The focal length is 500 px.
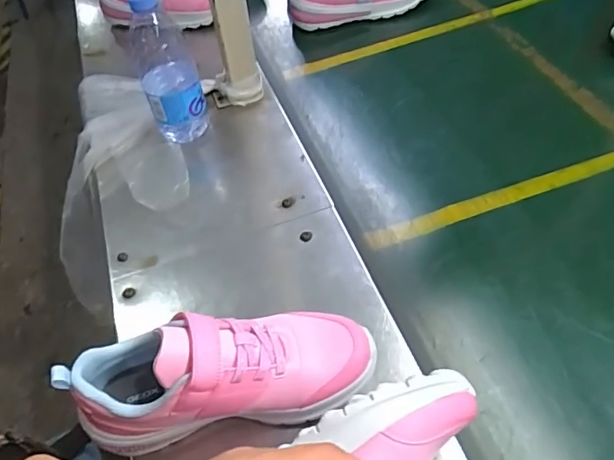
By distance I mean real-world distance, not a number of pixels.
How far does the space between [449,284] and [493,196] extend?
14.3 centimetres

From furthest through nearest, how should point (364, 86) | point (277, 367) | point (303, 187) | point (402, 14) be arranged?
point (402, 14) > point (364, 86) > point (303, 187) > point (277, 367)

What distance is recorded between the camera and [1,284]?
1.44m

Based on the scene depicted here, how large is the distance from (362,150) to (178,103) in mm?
256

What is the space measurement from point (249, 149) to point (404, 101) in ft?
0.82

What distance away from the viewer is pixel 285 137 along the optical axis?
0.68 m

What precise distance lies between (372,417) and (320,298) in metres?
0.19

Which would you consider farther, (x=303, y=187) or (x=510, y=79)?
(x=510, y=79)

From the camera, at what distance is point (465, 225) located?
599 mm

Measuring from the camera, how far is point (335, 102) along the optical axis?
766mm

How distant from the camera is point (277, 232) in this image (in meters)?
0.58

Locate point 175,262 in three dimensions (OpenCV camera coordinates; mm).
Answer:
(-153, 38, 581)

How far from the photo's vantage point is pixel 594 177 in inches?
25.00

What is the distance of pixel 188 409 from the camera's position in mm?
383

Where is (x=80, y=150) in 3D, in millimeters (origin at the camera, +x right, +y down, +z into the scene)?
(-315, -111, 681)

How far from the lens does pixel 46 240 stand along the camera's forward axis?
1.50 m

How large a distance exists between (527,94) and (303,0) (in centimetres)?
40.5

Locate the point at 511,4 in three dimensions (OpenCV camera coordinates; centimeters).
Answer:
(35.7, -39.6, 90.2)

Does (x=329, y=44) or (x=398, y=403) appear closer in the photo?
(x=398, y=403)

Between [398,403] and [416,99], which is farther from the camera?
[416,99]

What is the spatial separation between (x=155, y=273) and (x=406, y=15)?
25.48 inches

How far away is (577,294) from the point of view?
0.54m

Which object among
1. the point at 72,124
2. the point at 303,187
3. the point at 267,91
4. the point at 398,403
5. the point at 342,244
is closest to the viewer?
the point at 398,403
